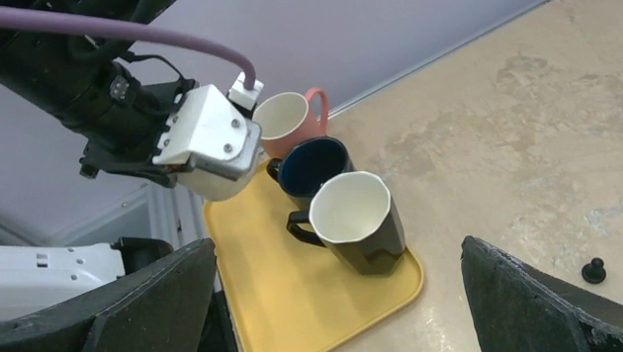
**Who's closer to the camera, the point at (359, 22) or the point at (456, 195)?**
the point at (456, 195)

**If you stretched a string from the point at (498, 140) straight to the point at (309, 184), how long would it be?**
around 0.251 m

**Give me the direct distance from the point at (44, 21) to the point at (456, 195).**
around 0.441 m

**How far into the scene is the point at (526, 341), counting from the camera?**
around 0.096 m

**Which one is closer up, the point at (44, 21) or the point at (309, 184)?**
the point at (44, 21)

